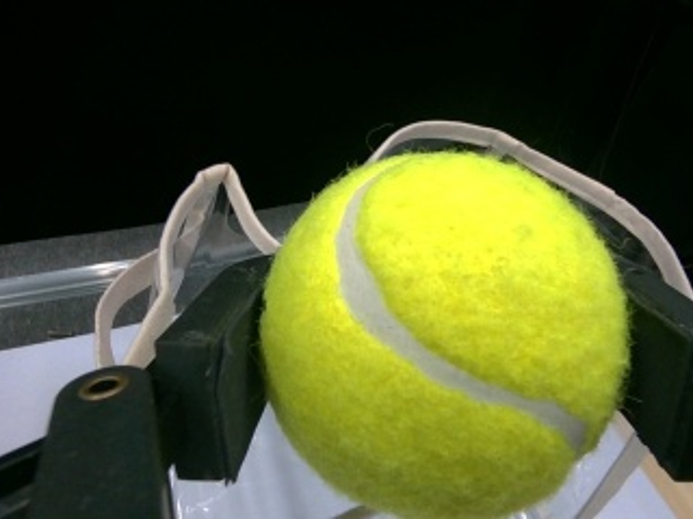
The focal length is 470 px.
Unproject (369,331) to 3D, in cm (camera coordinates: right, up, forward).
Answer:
(0.3, -1.0, 6.4)

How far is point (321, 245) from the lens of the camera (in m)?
0.072

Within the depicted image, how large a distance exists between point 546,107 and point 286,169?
758 millimetres

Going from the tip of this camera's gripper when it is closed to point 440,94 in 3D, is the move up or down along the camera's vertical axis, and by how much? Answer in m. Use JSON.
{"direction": "up", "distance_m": 0.461}

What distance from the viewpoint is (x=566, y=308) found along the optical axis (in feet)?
0.209

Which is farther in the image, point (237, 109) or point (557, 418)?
point (237, 109)

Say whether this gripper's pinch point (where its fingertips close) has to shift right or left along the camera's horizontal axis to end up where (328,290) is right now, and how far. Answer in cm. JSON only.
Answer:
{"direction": "left", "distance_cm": 2.2}

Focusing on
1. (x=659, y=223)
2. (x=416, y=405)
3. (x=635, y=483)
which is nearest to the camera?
(x=416, y=405)

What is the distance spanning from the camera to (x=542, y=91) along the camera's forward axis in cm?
128.2

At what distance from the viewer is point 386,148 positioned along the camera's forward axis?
25.0cm

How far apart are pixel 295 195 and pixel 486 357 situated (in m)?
1.372

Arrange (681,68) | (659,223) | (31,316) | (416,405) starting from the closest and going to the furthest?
(416,405), (681,68), (31,316), (659,223)

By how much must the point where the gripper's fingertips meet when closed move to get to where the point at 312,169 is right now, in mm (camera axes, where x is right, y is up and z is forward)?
(-112, 265, 1245)

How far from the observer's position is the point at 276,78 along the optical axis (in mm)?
1131

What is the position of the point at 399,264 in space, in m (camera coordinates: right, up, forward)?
(0.007, -0.001, 0.065)

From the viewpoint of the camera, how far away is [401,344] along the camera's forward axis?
63mm

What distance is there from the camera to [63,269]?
1379 mm

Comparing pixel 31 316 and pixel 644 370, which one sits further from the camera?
pixel 31 316

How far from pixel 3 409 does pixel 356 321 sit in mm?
387

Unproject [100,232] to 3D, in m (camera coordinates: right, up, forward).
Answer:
(-0.730, 0.081, 1.474)

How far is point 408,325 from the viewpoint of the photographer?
0.207 feet

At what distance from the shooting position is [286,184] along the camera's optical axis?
137.5 centimetres

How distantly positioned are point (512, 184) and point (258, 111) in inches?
46.95

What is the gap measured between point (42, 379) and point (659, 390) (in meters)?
0.410

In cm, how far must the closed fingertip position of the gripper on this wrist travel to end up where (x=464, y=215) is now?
4.6

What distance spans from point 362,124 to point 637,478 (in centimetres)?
109.8
